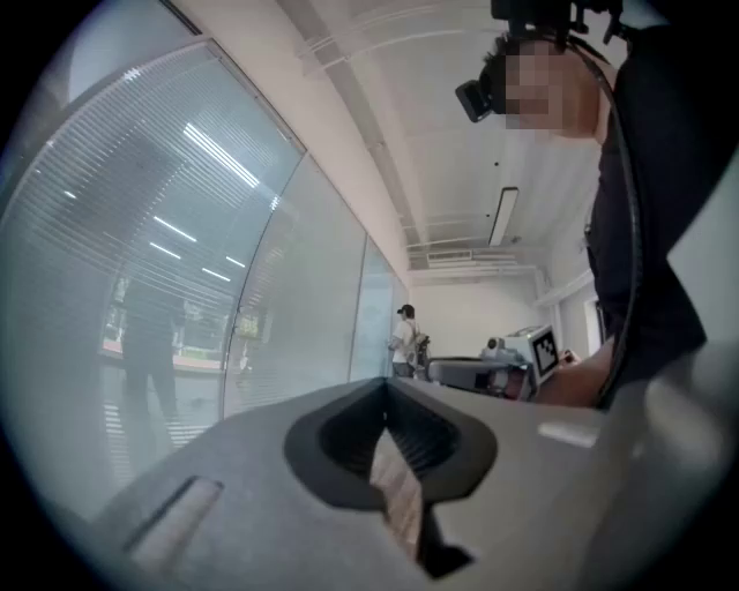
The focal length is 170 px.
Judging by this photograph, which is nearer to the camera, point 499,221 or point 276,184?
point 276,184

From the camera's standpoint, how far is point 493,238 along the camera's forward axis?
2.220 metres

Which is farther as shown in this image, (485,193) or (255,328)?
(485,193)

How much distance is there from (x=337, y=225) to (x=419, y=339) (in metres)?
1.473

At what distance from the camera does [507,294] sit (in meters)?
3.086

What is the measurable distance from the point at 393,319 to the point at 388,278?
1.987 feet

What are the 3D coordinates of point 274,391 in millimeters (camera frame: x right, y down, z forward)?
(-492, 491, 731)

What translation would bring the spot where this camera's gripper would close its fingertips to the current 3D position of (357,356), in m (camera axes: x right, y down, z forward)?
(-0.155, 0.524, 1.433)

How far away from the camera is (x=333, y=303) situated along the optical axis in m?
1.254

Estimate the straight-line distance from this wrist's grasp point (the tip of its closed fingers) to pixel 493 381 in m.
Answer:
0.145

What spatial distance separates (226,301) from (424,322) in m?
3.389

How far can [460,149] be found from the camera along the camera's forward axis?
5.313 ft

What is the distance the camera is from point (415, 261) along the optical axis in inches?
149.98

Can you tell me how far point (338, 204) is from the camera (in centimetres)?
133.1

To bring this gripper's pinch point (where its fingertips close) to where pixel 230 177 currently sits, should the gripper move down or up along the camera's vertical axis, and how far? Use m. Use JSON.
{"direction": "up", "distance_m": 0.570}

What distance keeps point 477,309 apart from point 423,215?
84.02 inches

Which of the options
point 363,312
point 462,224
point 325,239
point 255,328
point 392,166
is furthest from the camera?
point 462,224

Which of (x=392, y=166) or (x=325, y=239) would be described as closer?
(x=325, y=239)

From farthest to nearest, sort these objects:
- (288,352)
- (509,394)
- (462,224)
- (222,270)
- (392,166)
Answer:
(462,224) > (392,166) > (288,352) > (222,270) > (509,394)

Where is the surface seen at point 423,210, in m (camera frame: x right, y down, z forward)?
(0.836, -1.394, 2.719)

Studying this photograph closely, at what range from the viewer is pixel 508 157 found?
1.448m

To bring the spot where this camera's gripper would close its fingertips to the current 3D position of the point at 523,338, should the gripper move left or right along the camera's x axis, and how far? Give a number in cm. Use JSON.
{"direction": "right", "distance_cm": 18.0}

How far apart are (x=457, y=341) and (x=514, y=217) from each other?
7.973ft

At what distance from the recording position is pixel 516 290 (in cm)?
303.8

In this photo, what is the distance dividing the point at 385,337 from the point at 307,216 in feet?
5.672

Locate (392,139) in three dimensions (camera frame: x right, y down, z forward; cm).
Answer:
(21.0, -175.0, 159.1)

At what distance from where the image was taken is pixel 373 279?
1.966 metres
